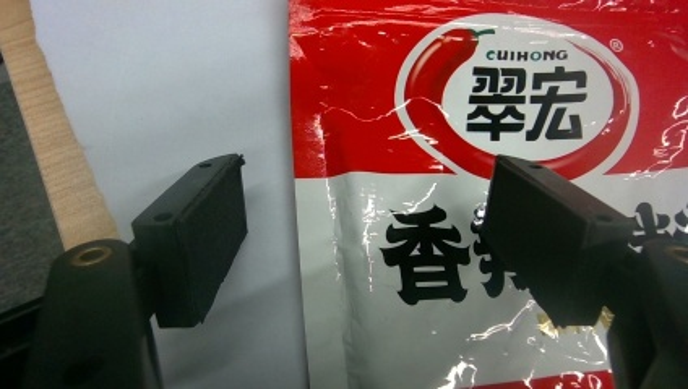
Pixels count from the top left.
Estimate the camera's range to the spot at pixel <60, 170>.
10.1 cm
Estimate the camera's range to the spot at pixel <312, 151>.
10.8 cm
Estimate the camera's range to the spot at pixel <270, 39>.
11.7 cm
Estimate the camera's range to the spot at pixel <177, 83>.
10.8 cm
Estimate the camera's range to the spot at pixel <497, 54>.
12.3 cm
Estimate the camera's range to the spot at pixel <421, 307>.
10.1 cm
